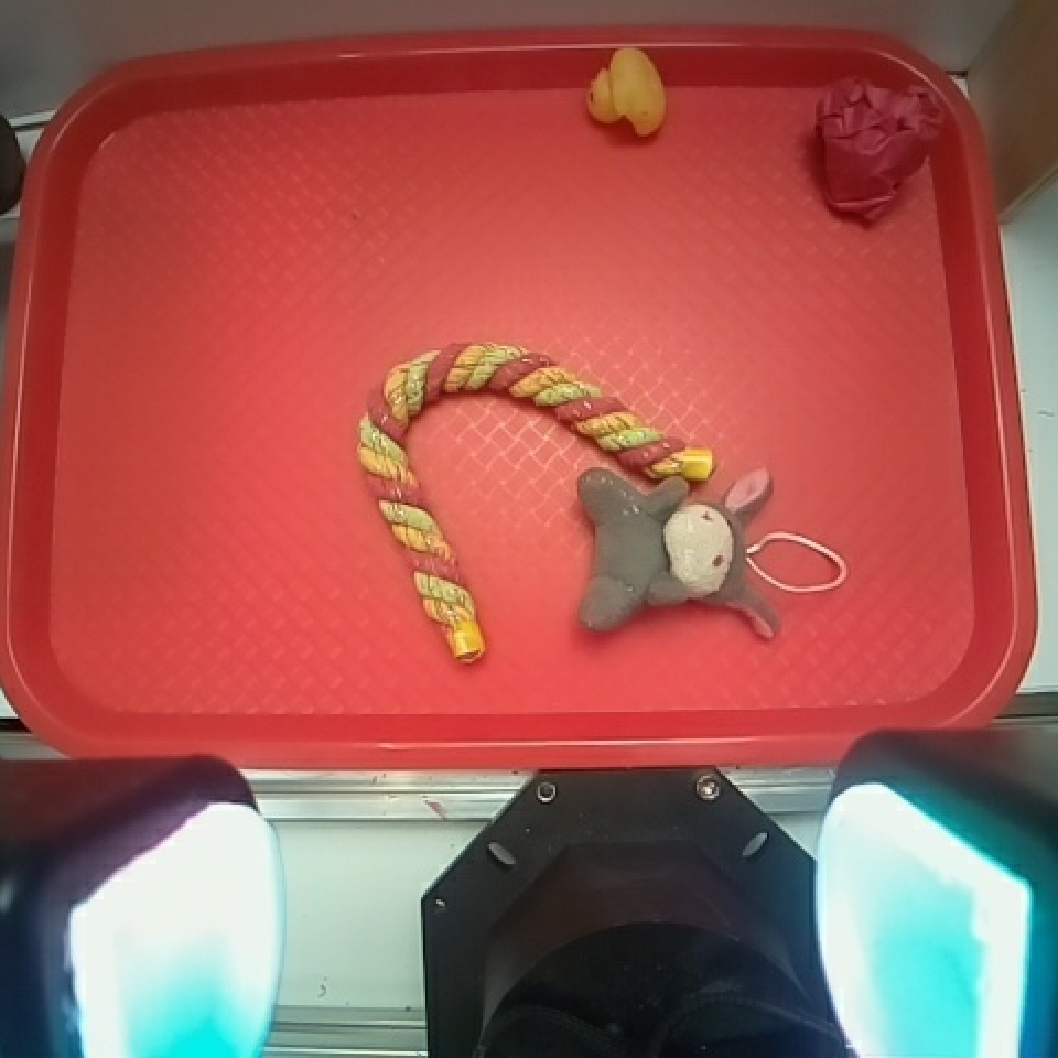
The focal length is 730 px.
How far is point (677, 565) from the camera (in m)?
0.255
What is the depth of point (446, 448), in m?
0.292
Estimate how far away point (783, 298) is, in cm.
29.9
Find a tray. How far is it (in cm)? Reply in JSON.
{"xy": [190, 333], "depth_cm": 30.0}
